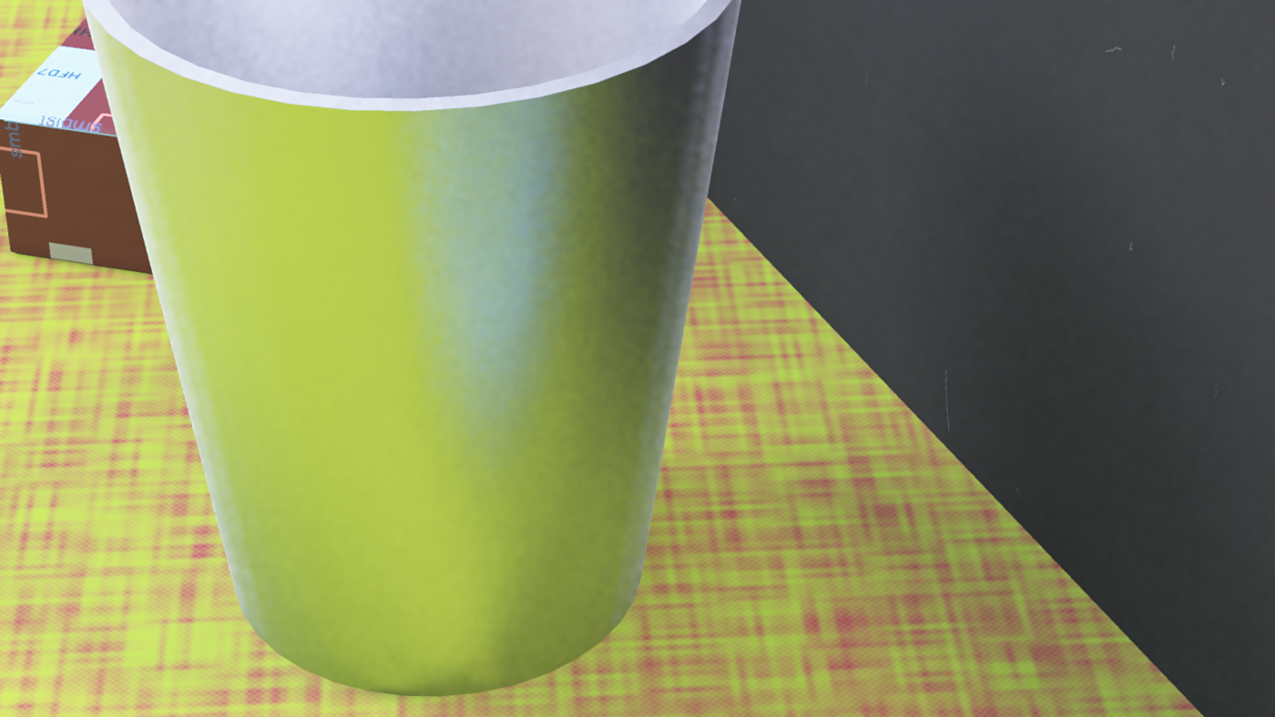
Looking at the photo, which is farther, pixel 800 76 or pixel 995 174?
pixel 800 76

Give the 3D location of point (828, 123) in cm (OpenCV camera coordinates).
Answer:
(3.2, -3.9, 48.3)

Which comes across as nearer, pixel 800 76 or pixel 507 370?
pixel 507 370

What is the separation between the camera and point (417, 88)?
439 mm

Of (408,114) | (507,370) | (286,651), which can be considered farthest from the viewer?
(286,651)

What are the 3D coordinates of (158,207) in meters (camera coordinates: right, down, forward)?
(-0.063, -0.020, 0.381)

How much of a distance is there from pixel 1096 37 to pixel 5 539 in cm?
18.2

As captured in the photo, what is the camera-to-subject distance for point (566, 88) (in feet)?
1.167

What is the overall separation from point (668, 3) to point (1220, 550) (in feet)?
0.356

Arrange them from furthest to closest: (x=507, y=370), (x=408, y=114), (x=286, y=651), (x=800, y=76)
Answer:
(x=800, y=76) → (x=286, y=651) → (x=507, y=370) → (x=408, y=114)

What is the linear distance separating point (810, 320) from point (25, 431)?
0.133 metres

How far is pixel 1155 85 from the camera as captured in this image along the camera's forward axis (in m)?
0.389

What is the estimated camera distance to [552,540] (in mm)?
406

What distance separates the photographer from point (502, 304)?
37.3 cm

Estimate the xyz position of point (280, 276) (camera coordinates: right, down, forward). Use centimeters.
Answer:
(-4.5, -1.0, 37.2)

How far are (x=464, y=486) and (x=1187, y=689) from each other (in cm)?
11.0

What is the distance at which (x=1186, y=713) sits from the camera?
41.7 cm

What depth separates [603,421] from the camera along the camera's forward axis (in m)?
0.397

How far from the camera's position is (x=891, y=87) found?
1.507ft

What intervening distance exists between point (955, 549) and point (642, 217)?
98 mm

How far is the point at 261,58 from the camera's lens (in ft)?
1.401

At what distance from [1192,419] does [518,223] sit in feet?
0.330
